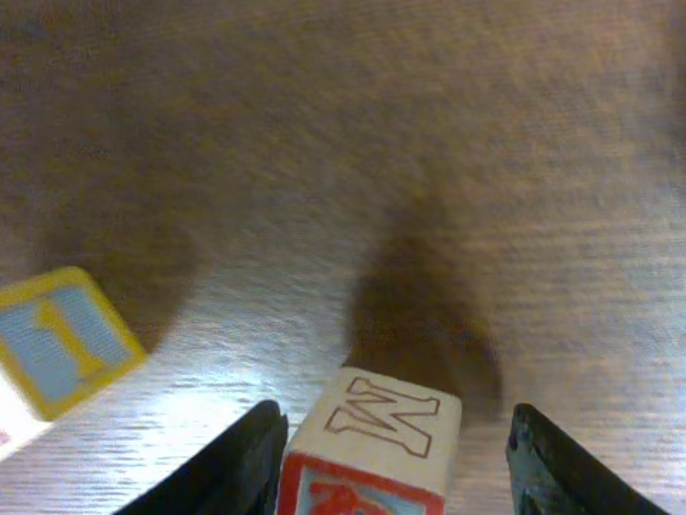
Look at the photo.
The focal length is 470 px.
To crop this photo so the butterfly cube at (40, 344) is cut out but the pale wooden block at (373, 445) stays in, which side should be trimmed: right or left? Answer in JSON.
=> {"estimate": "left"}
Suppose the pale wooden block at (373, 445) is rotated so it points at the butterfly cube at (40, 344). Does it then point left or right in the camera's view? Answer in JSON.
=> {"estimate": "left"}
